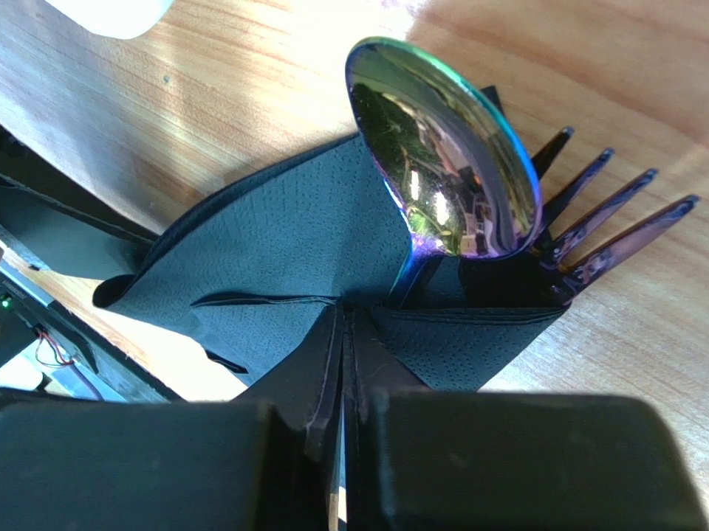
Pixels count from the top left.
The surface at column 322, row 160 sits 112 mm from the camera.
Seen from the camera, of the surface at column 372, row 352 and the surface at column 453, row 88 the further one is the surface at column 372, row 352.
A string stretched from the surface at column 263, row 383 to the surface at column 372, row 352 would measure 26 mm.
